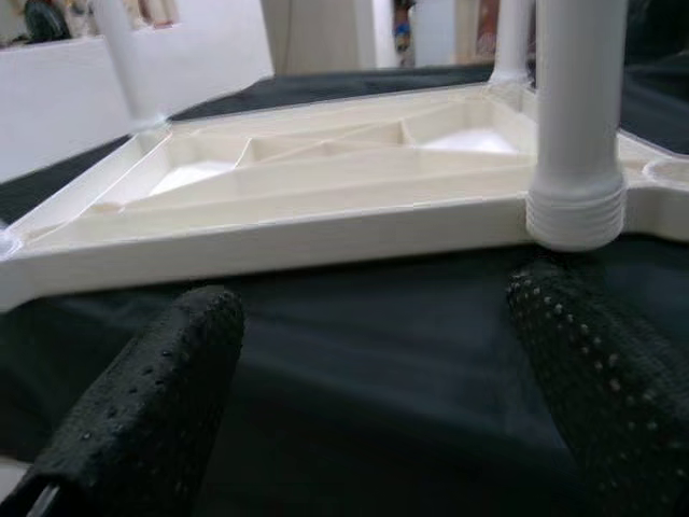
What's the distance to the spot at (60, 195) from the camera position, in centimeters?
about 33.0 centimeters
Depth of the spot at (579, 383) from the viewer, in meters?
about 0.073 meters
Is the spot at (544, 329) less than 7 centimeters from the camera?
no
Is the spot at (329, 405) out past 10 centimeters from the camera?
yes
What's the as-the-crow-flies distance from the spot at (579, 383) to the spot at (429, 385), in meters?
about 0.134 meters
